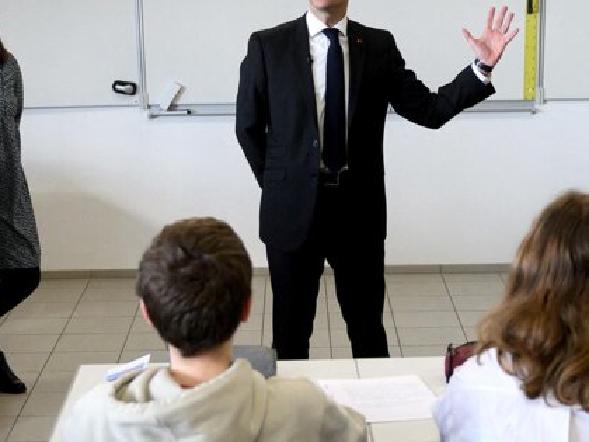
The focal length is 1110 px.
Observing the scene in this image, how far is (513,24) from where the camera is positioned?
527 cm

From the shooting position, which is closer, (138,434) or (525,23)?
(138,434)

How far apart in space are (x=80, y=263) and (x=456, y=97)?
9.25 ft

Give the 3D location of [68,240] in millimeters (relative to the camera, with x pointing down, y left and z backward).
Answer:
(97, 1128, -5619)

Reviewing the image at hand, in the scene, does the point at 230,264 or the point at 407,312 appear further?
the point at 407,312

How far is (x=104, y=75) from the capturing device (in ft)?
17.6

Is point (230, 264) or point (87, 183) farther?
point (87, 183)

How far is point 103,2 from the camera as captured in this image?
5264 millimetres

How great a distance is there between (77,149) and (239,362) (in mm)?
3890

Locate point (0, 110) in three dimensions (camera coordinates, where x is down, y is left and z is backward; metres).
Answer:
(-0.39, 1.04, -3.98)

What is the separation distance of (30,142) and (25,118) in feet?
0.41

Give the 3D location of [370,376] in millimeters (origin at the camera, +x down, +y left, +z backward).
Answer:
(339, -167, -2427)

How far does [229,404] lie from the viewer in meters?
1.70

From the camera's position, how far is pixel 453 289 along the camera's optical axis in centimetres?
538

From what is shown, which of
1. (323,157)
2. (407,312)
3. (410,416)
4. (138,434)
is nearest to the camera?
(138,434)

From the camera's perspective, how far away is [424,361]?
2.52 meters

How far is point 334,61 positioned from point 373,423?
144cm

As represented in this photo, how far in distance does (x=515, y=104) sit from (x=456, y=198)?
21.9 inches

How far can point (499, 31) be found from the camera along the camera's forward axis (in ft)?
10.9

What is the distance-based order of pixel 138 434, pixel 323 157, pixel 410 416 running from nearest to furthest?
pixel 138 434 → pixel 410 416 → pixel 323 157

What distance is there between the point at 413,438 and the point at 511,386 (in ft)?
1.09

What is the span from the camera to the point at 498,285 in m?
5.44

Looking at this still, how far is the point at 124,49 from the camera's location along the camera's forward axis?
5.32 metres
